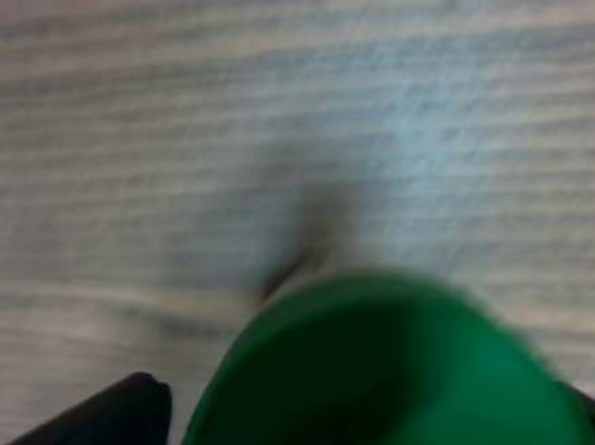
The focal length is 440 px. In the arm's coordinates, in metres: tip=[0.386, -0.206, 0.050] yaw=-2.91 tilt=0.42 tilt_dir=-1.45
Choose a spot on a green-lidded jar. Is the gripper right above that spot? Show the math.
Green-lidded jar: at (379, 391)
Going straight down, the gripper lands at: (345, 401)
Offset right in the image ≈ 0.003 m
Offset up in the image ≈ 0.014 m
Image right, in the arm's axes = (cos(yaw), sin(yaw)) = (cos(-2.91), sin(-2.91)) = (-0.973, -0.230)
Image up, in the arm's axes = (-sin(yaw), cos(yaw)) = (0.230, -0.973)
Move = offset right * image right + offset up * image up = 0.003 * (-0.973, -0.230) + 0.014 * (0.230, -0.973) = (0.000, -0.014) m
New position = tip + move = (0.386, -0.206) + (0.000, -0.014) = (0.386, -0.220) m
Length of the move = sqrt(0.000^2 + (-0.014)^2) = 0.014 m
Lined up (within 0.02 m)? 0.014 < 0.02, so yes
